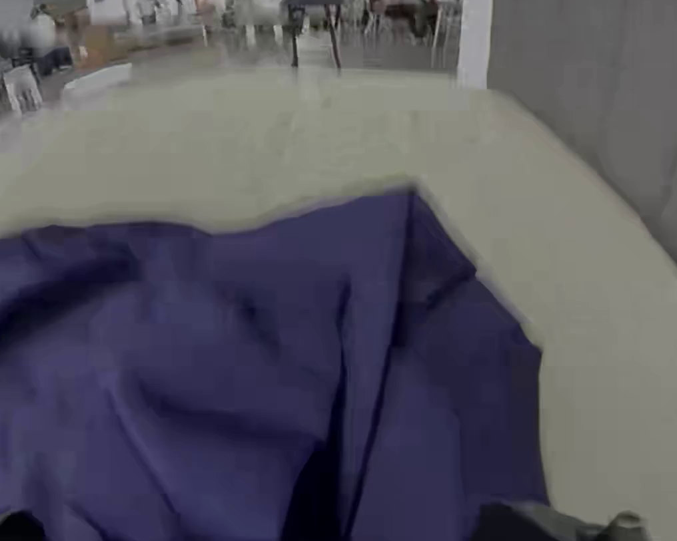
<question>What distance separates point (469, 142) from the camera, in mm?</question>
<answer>504 mm</answer>
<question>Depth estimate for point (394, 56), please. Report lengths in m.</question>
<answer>4.17 m</answer>
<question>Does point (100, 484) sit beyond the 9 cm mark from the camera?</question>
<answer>yes</answer>
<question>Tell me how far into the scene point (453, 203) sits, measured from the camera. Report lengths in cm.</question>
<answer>36 cm</answer>
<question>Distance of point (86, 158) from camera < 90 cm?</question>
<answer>yes</answer>
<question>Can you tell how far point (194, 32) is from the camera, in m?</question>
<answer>6.38 m</answer>
